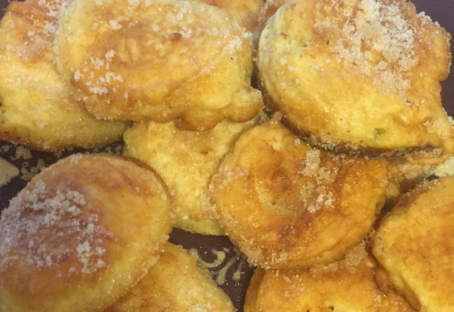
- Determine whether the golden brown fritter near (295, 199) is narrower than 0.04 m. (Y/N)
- N
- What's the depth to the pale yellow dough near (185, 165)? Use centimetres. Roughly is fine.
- 24 cm
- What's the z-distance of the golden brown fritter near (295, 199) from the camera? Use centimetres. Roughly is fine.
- 23 cm
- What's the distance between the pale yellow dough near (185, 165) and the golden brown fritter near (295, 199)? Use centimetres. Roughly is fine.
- 5 cm
